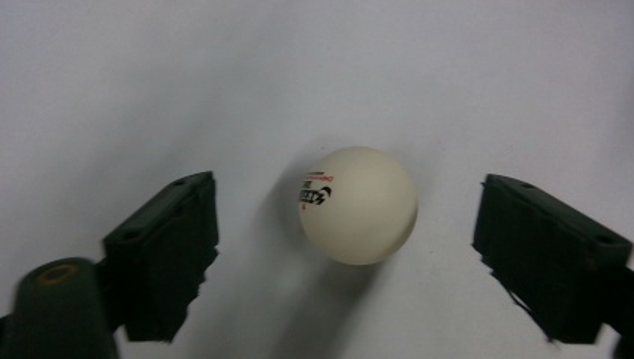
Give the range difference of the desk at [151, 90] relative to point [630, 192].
around -2.4cm
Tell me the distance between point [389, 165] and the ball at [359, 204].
around 1.8cm
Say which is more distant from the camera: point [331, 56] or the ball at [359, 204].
point [331, 56]
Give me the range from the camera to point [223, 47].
around 13.7cm
